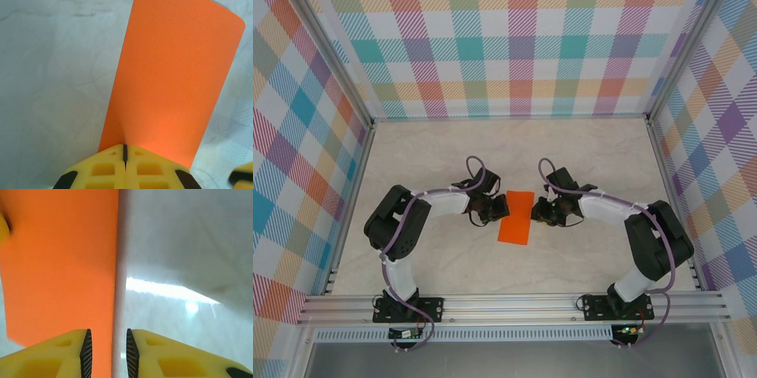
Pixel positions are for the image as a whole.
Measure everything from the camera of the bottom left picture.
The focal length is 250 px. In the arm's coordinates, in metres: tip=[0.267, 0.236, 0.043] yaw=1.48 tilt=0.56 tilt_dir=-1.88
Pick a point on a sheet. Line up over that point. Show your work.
Sheet: at (56, 220)
Where the gripper would land: (146, 298)
Offset right in the image ≈ -0.051 m
Offset up in the image ≈ 0.033 m
Image right, in the arm's axes = (cos(yaw), sin(yaw)) = (cos(1.48), sin(1.48)) = (0.091, 0.996)
Image up, in the arm's axes = (-sin(yaw), cos(yaw)) = (-0.996, 0.091)
Move = offset right × image right + offset up × image up = -0.051 × (0.091, 0.996) + 0.033 × (-0.996, 0.091) = (-0.038, -0.048) m
New position = tip + move = (0.267, 0.236) + (-0.038, -0.048) = (0.229, 0.188) m
Length of the move = √((-0.038)² + (-0.048)²) = 0.061 m
Already lined up (within 0.02 m)? 0.061 ≥ 0.02, so no
